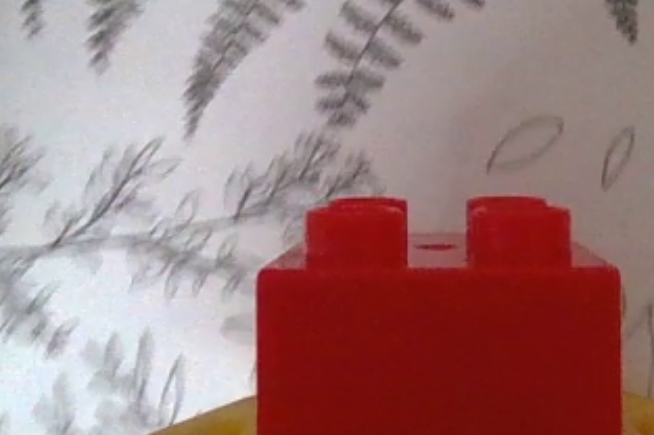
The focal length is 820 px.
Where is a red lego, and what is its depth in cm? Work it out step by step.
Position in the image: (441, 392)
Edges: (258, 411), (621, 411)
Size in the image = 621 - 258 = 363 px
Real size ≈ 3.1 cm
Distance from the camera = focal length * real size / size in the image = 820 * 3.1 / 363 = 7.0 cm
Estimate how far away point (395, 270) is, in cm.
7.0
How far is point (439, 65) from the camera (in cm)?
12.2
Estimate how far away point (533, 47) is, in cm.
12.1
